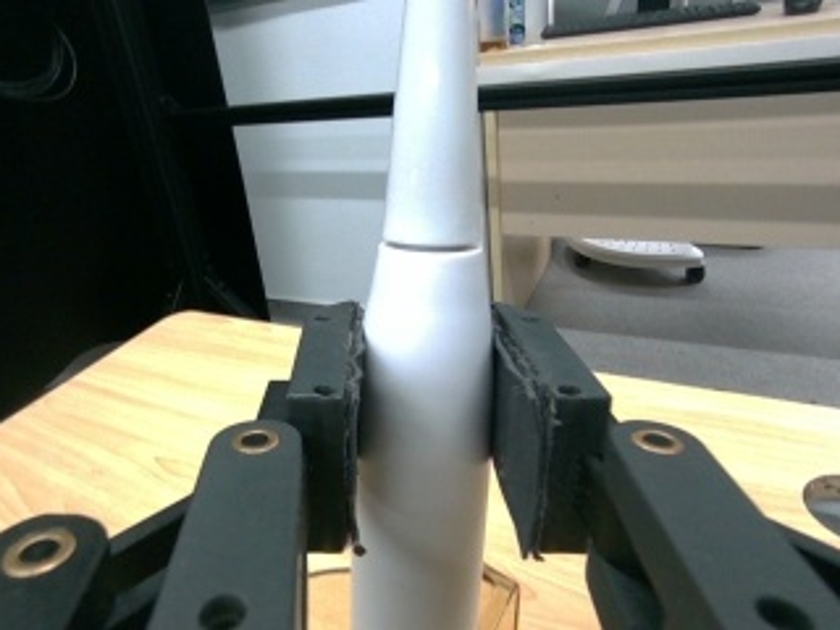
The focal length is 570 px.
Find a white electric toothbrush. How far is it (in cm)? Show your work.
Location: (429, 334)
Endpoints: (366, 312), (489, 318)
Size in the image = sqrt((489 - 366)**2 + (318 - 312)**2) = 123 px
Real size ~ 2.0 cm
Depth = focal length * real size / size in the image = 570 * 2.0 / 123 = 9.3 cm
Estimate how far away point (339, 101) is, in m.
1.104
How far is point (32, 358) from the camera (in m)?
1.283
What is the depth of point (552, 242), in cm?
194.8
